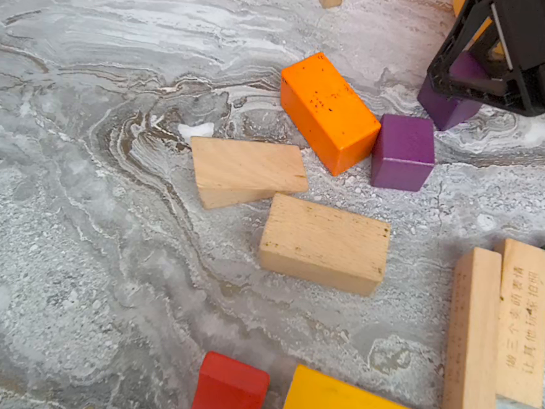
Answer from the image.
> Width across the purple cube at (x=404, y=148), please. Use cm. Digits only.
3.3
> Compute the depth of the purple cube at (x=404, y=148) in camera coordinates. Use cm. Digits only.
22.4
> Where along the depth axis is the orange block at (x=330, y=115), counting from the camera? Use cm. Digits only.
22.9
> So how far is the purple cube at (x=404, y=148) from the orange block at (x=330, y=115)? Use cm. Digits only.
4.4
